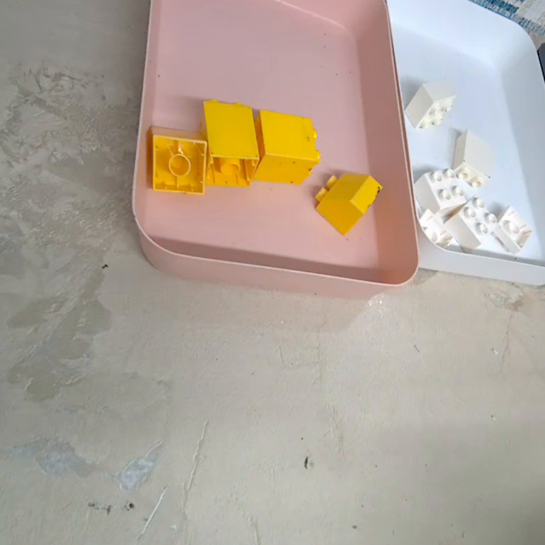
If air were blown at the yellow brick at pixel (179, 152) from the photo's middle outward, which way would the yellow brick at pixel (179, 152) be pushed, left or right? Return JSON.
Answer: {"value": "left"}
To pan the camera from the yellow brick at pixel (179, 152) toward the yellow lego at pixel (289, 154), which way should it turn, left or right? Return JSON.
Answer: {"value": "right"}
